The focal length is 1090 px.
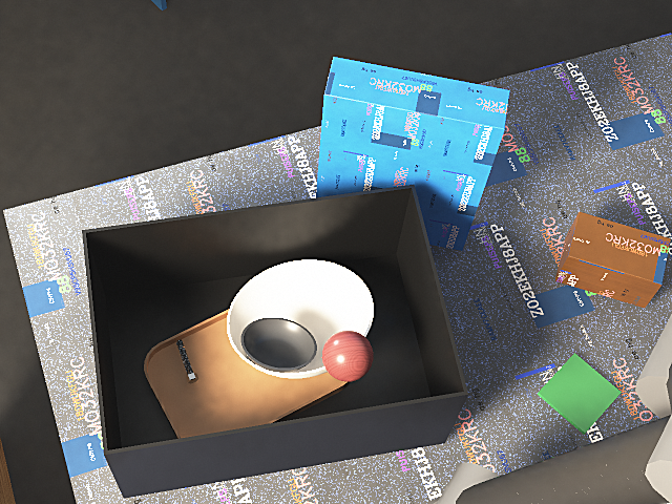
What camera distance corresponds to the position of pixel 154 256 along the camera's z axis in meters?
1.285

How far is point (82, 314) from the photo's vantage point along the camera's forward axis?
134.3 centimetres

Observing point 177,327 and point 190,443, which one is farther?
point 177,327

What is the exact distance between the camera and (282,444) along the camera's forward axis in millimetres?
1176

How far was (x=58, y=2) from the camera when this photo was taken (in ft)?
8.484

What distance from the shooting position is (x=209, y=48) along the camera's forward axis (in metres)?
2.549

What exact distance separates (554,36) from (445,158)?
150.8 cm

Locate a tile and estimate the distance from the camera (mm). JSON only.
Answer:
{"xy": [579, 393], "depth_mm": 1326}

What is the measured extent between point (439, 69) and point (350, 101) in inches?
56.34

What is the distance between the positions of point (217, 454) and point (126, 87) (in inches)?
58.75

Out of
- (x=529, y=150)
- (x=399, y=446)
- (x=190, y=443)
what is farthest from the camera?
(x=529, y=150)

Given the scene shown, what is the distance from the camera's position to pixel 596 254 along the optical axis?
1342 millimetres

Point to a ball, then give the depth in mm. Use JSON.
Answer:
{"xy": [348, 356], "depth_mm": 1174}

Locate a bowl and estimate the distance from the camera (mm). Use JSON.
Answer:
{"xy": [305, 303], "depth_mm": 1349}

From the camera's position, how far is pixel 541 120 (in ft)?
4.976

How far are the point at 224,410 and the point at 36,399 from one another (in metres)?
0.964

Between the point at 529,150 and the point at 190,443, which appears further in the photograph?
the point at 529,150

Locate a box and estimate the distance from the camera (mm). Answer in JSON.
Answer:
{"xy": [613, 259], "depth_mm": 1340}

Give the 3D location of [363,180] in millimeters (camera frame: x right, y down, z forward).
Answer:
(33, -86, 1307)

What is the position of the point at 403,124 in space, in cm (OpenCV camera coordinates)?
(7.4, -14.0, 119.0)

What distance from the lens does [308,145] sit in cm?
147.6
